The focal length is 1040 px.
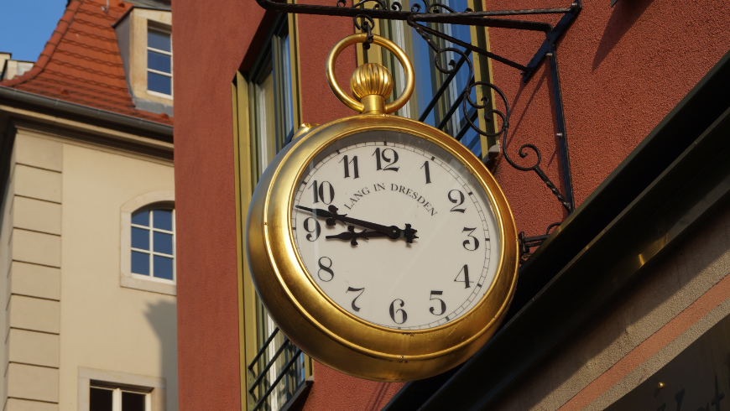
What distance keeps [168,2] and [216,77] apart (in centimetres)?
1096

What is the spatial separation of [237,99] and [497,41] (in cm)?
468

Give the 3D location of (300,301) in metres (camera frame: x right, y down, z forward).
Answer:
(-0.22, 0.33, 3.62)

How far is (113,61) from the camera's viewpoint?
18.4m

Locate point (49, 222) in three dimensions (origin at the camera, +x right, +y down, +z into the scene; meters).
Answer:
(-4.92, 0.27, 16.19)

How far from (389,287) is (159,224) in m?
14.1

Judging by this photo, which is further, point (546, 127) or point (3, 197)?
point (3, 197)

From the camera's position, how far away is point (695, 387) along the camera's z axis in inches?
133

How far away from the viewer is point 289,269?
3.67m

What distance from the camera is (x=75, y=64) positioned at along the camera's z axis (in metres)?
17.9

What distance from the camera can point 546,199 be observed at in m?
4.63

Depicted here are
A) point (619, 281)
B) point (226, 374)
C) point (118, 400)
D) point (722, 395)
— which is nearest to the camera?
point (722, 395)

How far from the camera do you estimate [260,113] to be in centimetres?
944

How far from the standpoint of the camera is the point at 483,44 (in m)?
5.39

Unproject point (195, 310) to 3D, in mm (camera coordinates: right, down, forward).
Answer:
(-1616, 1001, 9891)

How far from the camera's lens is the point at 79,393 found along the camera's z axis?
1517 cm

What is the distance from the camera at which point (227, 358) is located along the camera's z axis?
8953 mm

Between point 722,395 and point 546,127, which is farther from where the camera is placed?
point 546,127

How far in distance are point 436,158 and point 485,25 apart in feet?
2.51

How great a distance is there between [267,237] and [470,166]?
87 cm

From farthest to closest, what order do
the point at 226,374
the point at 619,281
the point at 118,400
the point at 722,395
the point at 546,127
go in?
the point at 118,400, the point at 226,374, the point at 546,127, the point at 619,281, the point at 722,395

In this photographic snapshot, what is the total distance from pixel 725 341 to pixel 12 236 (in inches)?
557

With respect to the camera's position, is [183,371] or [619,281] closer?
[619,281]
